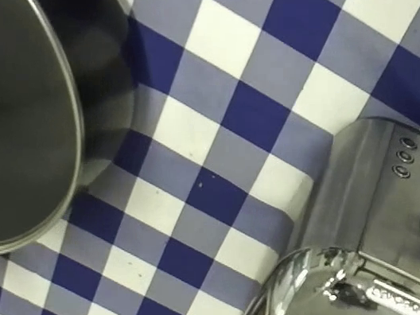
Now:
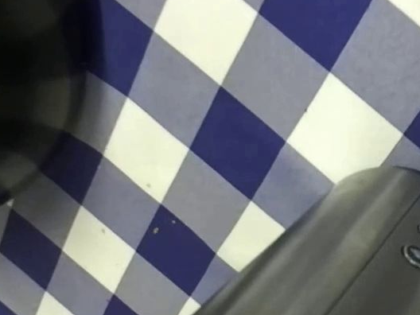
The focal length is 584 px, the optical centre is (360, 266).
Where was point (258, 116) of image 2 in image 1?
[269, 96]
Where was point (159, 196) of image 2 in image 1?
[200, 161]
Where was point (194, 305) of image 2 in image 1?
[236, 232]
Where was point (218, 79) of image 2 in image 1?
[237, 75]
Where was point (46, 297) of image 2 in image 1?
[113, 249]
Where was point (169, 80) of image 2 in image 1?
[199, 80]
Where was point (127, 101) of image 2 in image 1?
[168, 98]
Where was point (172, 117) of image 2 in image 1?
[205, 105]
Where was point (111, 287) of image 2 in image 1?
[168, 232]
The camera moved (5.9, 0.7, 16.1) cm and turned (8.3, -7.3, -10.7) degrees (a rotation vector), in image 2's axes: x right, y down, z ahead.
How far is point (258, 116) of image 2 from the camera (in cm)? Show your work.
In image 1: (269, 96)
Lens distortion: small
With the camera's turn undone = (269, 96) rotated by (-8.3, 7.3, 10.7) degrees = (370, 179)
Parallax in x = 370 - 258 = 112 px
Pixels from centre = 370 - 360 = 10 px
Depth = (focal length × move right - pixels from centre × move ahead) / parallax = (584 × 5.9 - 10 × 16.1) / 112 = (3445.6 - 161) / 112 = 3284.6 / 112 = 29.3 cm
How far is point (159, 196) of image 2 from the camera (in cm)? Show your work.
In image 1: (200, 161)
Lens distortion: small
With the camera's turn undone = (200, 161) rotated by (-8.3, 7.3, 10.7) degrees = (293, 228)
Parallax in x = 293 - 159 = 134 px
Pixels from centre = 293 - 360 = -67 px
Depth = (focal length × move right - pixels from centre × move ahead) / parallax = (584 × 5.9 - (-67) × 16.1) / 134 = (3445.6 - (-1078.7)) / 134 = 4524.3 / 134 = 33.8 cm
